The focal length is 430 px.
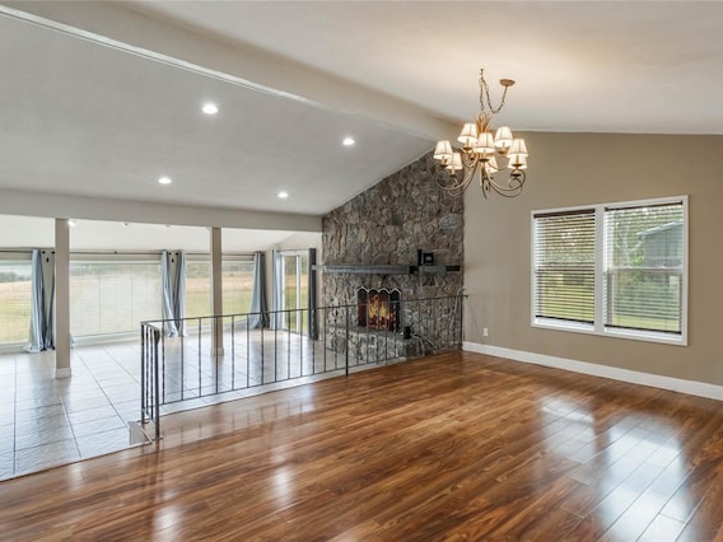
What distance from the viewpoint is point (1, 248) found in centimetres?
883

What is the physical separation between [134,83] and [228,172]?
2424 mm

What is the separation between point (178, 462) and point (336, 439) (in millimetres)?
1123

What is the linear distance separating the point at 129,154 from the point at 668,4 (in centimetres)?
577

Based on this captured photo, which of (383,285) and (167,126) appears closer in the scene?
(167,126)

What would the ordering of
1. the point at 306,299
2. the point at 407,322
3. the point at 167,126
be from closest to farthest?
the point at 167,126
the point at 407,322
the point at 306,299

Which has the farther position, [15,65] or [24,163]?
[24,163]

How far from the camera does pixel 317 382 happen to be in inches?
196

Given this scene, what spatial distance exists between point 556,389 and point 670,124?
9.41 feet

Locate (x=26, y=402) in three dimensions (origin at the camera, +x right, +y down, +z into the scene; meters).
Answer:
(-4.23, 1.67, 5.61)

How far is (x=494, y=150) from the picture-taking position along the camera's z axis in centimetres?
342

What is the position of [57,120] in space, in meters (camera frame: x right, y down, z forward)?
(-3.20, -1.59, 4.67)

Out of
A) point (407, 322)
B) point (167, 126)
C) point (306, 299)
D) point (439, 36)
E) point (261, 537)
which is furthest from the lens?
point (306, 299)

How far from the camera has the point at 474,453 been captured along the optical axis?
3.08 metres

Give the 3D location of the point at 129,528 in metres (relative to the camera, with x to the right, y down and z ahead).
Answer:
(-1.20, 1.34, 2.28)

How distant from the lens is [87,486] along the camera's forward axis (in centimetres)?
271

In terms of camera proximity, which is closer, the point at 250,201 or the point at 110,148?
the point at 110,148

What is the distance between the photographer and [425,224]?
7.27 meters

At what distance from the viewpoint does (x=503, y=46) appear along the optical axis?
282 cm

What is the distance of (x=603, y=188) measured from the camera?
5026 mm

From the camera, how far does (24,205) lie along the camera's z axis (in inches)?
255

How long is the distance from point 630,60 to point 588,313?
3.49 meters

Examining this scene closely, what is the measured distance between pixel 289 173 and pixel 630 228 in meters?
4.92
